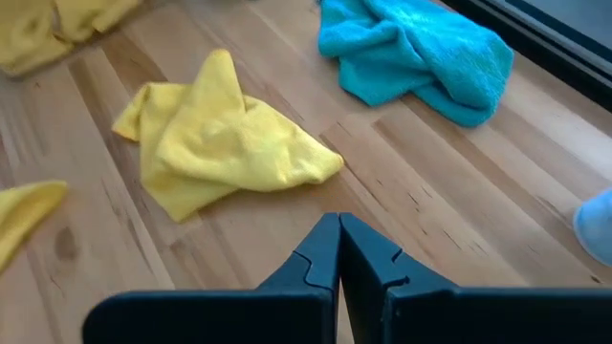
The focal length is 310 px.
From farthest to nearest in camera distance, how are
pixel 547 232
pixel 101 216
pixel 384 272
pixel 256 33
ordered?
pixel 256 33
pixel 101 216
pixel 547 232
pixel 384 272

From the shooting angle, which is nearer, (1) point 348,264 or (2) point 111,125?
(1) point 348,264

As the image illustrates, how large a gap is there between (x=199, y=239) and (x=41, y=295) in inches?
5.27

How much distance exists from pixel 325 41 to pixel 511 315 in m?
0.332

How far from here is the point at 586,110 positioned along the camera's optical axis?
11.57 inches

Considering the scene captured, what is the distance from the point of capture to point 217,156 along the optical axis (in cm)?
26.4

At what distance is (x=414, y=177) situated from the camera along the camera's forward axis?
0.277 meters

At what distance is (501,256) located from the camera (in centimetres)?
24.3

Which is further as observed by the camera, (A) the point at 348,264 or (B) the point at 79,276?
(B) the point at 79,276

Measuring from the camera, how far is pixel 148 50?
0.371 meters

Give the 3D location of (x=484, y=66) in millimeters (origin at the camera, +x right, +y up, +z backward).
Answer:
(163, 100, -290)

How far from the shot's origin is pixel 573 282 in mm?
232

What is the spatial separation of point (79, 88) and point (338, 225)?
39.3 centimetres

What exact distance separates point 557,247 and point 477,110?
0.131m

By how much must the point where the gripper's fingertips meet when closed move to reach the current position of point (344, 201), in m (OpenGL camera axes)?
(0.018, -0.007, -0.163)

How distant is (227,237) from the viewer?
0.264 m

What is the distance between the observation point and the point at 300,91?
328mm

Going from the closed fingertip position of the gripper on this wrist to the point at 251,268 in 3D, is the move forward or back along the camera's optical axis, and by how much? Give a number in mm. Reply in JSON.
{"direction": "forward", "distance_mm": 143}

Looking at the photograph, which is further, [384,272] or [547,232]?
[547,232]

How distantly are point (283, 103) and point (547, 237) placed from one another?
263mm

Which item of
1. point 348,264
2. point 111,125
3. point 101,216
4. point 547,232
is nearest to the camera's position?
point 348,264

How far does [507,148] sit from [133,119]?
362 millimetres

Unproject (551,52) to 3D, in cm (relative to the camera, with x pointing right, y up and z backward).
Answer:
(24.0, 12.1, -30.8)

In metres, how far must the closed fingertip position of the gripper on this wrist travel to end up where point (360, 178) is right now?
0.175

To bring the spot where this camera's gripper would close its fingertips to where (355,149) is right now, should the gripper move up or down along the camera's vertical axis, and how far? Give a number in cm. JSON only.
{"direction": "up", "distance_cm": 4.0}

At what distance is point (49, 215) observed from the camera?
28.4 cm

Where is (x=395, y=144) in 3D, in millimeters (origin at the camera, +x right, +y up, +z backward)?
(79, 26, -293)
